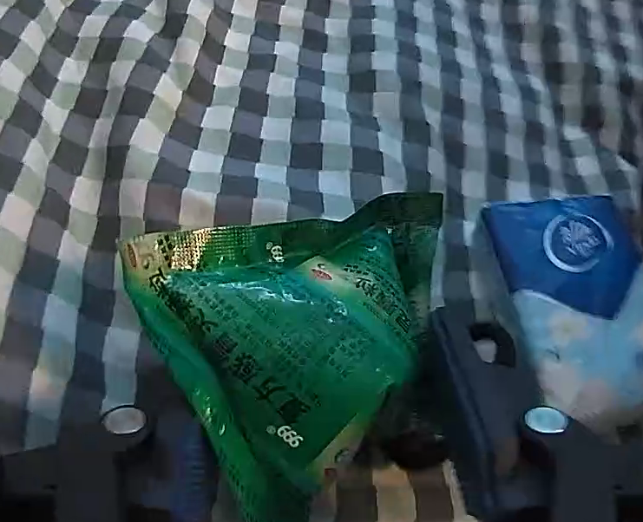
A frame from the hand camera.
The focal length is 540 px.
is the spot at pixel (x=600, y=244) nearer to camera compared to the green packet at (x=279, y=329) no
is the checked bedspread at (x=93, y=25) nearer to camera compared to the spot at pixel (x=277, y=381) no
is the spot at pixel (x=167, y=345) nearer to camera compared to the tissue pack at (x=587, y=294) yes
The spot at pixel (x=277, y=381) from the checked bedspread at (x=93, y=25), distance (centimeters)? approximately 13.4 centimeters
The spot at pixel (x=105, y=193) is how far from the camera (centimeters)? approximately 13.5 centimeters
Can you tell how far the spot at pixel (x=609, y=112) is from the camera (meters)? approximately 0.205 meters
